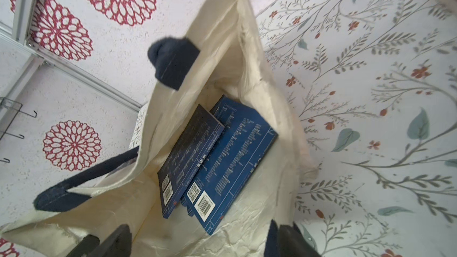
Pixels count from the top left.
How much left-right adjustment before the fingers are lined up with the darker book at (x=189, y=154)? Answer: Left 1.2 inches.
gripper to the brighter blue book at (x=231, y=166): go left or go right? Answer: Right.
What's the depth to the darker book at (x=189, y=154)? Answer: Roughly 13.3 inches.
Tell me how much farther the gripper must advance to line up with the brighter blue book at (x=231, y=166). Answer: Roughly 6.8 inches.
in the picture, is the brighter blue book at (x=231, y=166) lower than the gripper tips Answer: No.
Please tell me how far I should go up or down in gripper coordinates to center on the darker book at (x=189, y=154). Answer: Down 3.8 inches.
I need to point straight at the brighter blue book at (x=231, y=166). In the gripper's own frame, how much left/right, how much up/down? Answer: Right 1.6 inches; down 3.3 inches.
